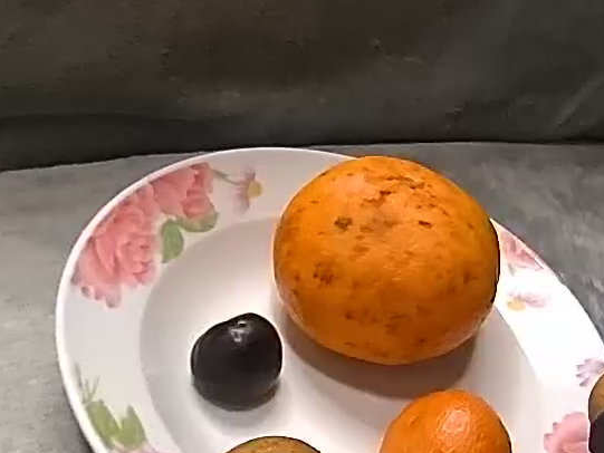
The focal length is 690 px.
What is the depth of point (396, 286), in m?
0.187
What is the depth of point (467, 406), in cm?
18.0
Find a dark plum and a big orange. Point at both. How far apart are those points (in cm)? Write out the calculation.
Dark plum: at (236, 362), depth ≈ 19.5 cm
Big orange: at (384, 256), depth ≈ 18.8 cm
Gap in the image plane ≈ 5.1 cm
Depth gap = 19.5 − 18.8 = 0.7 cm
Total distance = √(gap in the image plane² + depth gap²) = √(5.1² + 0.7²) = 5.1 cm
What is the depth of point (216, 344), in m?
0.195
